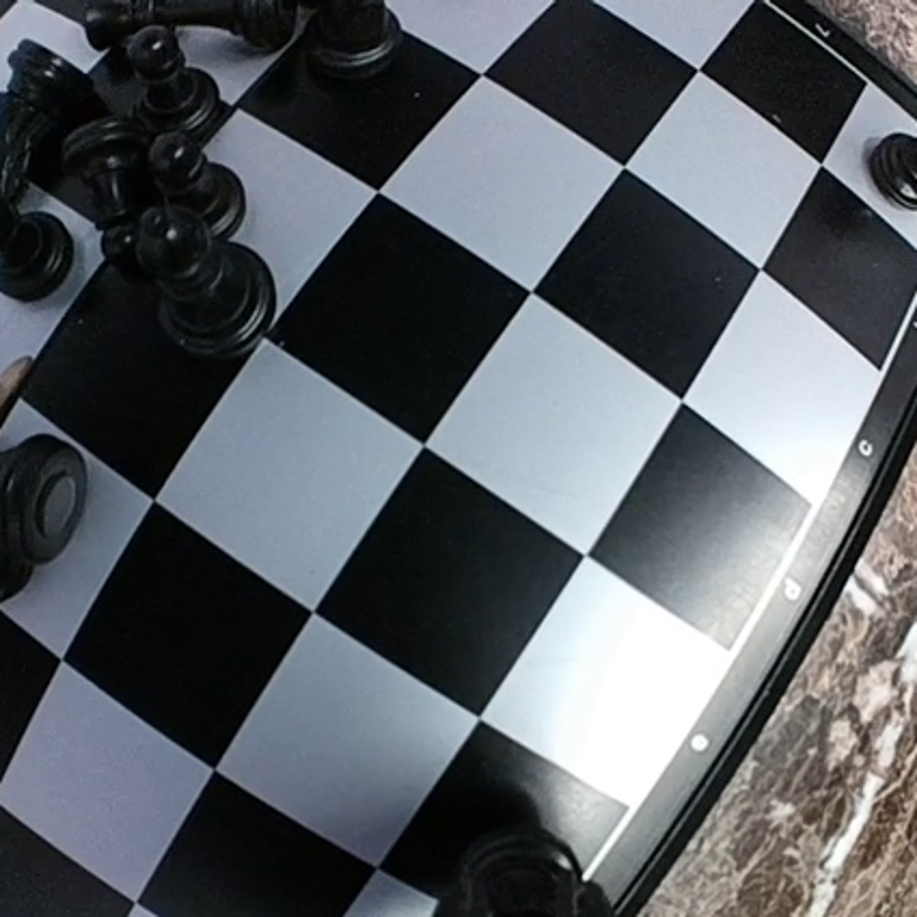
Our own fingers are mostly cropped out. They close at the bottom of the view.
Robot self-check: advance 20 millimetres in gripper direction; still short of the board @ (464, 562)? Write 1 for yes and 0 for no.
1
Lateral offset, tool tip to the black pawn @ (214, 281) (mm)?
43 millimetres to the left.
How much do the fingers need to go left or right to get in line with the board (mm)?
9 millimetres to the left.
